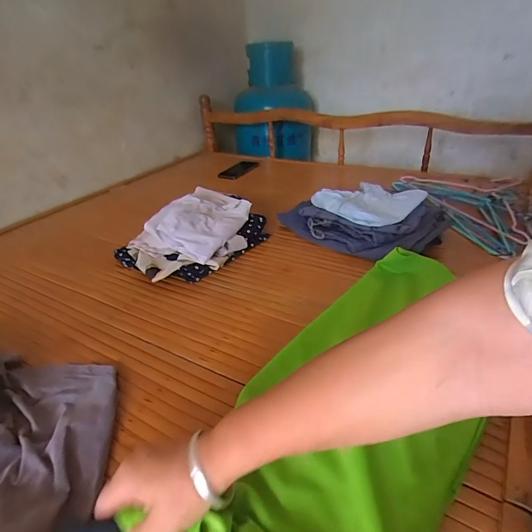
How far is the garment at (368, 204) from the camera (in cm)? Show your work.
Opposite edges: (311, 196), (412, 210)
True size ≈ 22.0 cm
Size in pixels = sqrt((412 - 311)^2 + (210 - 196)^2) = 102 px
Focal length ≈ 370 px
Depth = focal length * true size / size in pixels = 370 * 22.0 / 102 = 79.8 cm
